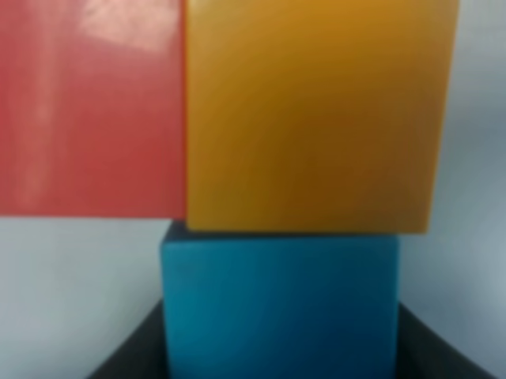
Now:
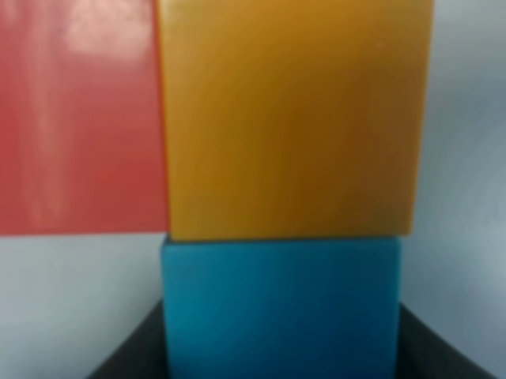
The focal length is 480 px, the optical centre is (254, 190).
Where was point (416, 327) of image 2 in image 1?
on the gripper
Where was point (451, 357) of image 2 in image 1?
on the gripper
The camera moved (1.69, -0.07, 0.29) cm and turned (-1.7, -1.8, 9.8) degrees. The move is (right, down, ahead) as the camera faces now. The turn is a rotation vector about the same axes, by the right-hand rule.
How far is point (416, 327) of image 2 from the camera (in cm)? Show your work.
Match in image 1: it moves with the camera, so can't triangulate
Depth ≈ 10.9 cm
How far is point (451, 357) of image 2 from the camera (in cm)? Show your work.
Match in image 1: it moves with the camera, so can't triangulate
Depth ≈ 9.8 cm
